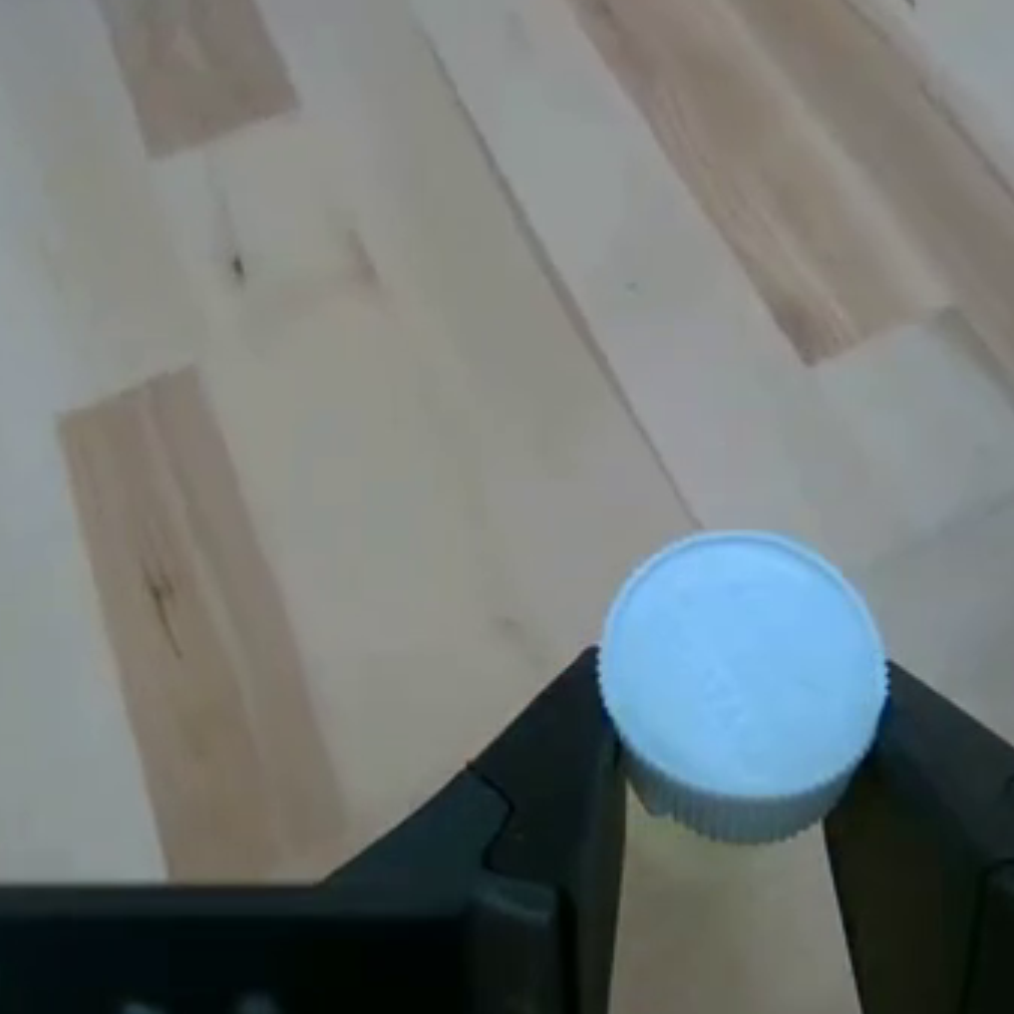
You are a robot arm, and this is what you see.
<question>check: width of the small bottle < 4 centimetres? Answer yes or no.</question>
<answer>Yes</answer>
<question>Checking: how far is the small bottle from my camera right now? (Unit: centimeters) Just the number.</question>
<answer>8.5</answer>
